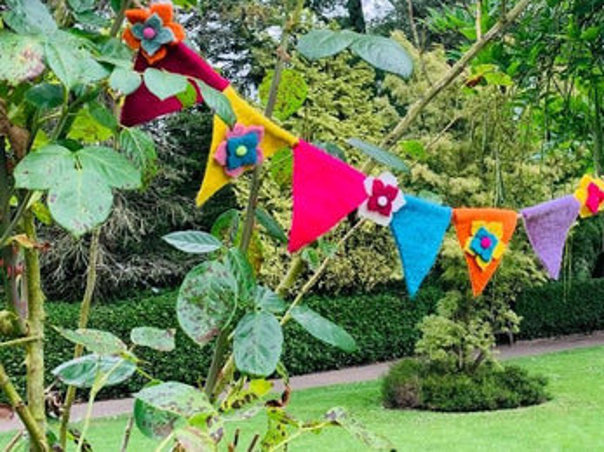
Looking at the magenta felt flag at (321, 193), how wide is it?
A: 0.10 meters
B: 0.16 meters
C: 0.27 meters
B
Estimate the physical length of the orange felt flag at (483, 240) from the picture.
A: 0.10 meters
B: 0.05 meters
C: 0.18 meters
C
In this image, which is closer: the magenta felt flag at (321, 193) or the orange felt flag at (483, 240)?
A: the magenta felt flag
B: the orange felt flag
A
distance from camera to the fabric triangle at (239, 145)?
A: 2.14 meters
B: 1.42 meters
A
